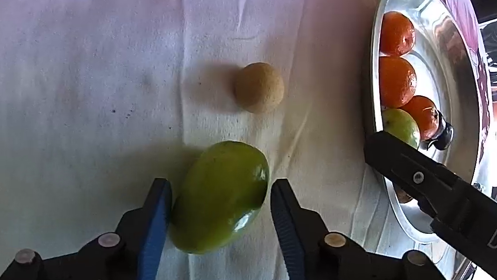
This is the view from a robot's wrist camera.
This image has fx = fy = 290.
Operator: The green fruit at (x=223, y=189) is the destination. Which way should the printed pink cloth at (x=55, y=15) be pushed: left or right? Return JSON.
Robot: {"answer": "right"}
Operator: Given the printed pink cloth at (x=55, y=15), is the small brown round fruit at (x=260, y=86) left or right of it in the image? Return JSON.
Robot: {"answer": "right"}
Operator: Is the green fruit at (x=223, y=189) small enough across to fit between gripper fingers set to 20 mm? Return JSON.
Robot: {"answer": false}
